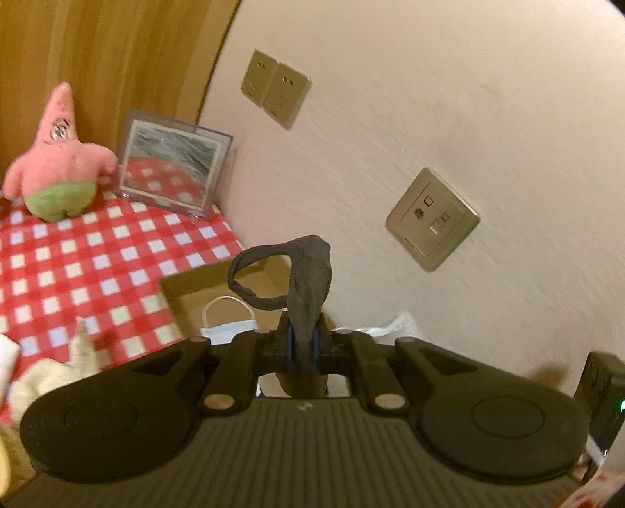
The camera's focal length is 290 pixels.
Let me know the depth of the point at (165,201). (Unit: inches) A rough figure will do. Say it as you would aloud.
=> twenty-one inches
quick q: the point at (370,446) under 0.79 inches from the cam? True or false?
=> false
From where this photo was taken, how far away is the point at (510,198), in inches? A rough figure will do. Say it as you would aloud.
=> nine inches
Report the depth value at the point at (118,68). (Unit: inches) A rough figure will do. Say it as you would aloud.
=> sixteen inches
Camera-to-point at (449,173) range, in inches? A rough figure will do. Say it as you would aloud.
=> eleven inches
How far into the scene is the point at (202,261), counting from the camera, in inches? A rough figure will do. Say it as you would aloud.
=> twenty inches
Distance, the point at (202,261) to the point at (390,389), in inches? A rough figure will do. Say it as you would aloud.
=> nineteen inches
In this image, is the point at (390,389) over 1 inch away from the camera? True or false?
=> true
